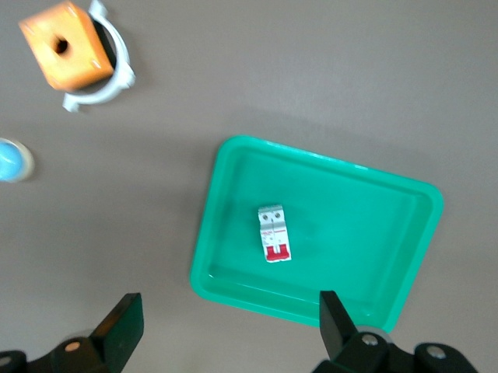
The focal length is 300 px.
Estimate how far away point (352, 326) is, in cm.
11.5
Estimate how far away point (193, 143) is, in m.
0.45
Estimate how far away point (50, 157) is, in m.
0.46
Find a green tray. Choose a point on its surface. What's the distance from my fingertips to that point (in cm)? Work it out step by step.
Where the fingertips would meet: at (231, 297), depth ≈ 16.4 cm
Green tray: at (362, 223), depth ≈ 46.4 cm
Forward = object depth - fingertip depth = 46.4 - 16.4 = 30.0 cm
Right of the fingertips ≈ 18.3 cm
Down from the fingertips ≈ -0.4 cm
Distance = sqrt(forward^2 + right^2 + down^2) = sqrt(30.0^2 + 18.3^2 + (-0.4)^2) = 35.1 cm
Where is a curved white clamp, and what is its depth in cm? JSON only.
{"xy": [121, 79], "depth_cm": 42.0}
